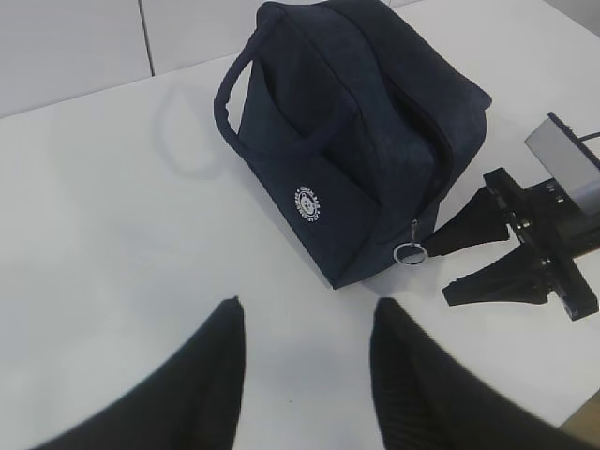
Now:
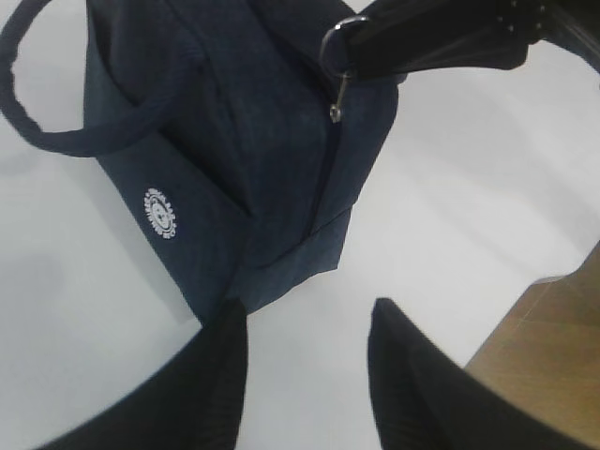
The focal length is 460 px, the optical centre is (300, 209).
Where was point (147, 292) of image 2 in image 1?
[274, 307]
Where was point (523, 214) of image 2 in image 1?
out of view
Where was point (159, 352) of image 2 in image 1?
[281, 357]
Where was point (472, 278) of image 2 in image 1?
[565, 337]
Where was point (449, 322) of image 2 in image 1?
[541, 373]
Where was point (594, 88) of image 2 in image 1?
out of view
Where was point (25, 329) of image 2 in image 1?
[182, 322]
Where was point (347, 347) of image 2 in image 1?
hidden
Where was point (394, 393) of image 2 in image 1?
on the gripper
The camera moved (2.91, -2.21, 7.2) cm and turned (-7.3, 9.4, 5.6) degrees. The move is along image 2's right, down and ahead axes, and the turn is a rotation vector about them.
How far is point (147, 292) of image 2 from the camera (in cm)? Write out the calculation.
In image 1: (274, 307)
Lens distortion: small
Without the rotation = (274, 307) rotated by (7.3, -9.4, -5.6) degrees = (205, 254)
Parallax in x = 205 - 147 = 58 px
Pixels from centre = 205 - 300 = -95 px
Depth = (focal length · move right - pixels from centre · move ahead) / parallax = (460 · 2.91 - (-95) · 7.2) / 58 = (1338.6 - (-684)) / 58 = 2022.6 / 58 = 34.9 cm
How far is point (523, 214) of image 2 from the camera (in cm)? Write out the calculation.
In image 1: out of view, so can't triangulate
Depth ≈ 46.1 cm
